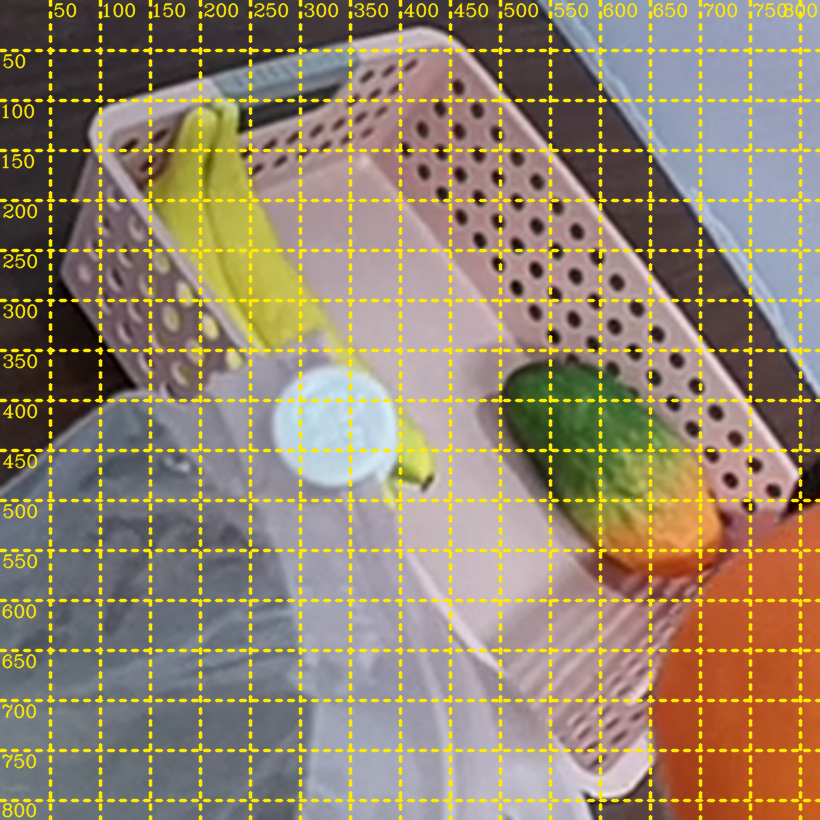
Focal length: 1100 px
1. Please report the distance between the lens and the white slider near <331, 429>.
approximately 139 mm
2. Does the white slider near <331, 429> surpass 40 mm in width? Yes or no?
no
